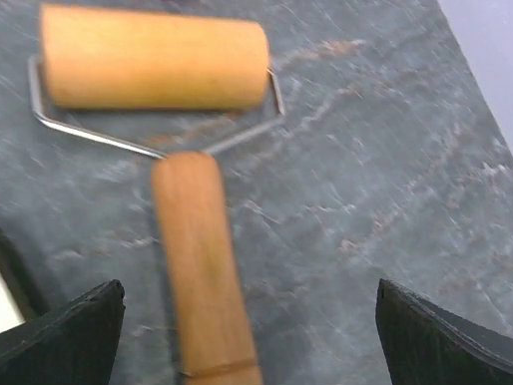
how far ahead of the gripper tips is the wooden roller at column 129, row 59 along its axis
[millimetres] 85
Could you work out how far sideways the hand must move to line up with the wooden roller at column 129, row 59, in millimetres? Use signs: + is right. -49
